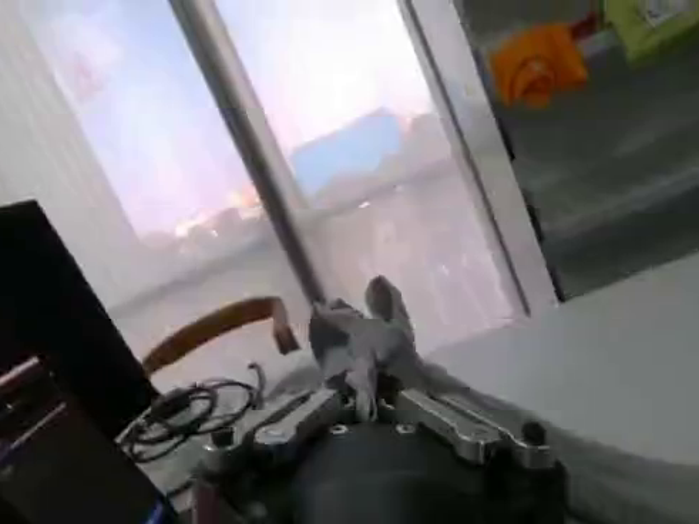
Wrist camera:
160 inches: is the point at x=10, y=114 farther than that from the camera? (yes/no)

no

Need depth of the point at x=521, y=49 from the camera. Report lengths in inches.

Approximately 40.5 inches.

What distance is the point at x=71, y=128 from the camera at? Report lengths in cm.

It's about 174.2 centimeters away.

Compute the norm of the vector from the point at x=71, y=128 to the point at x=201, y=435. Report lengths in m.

Close to 1.549 meters.

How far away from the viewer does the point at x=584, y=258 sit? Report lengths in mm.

I'd estimate 1453 millimeters.

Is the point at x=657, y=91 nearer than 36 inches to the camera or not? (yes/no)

no

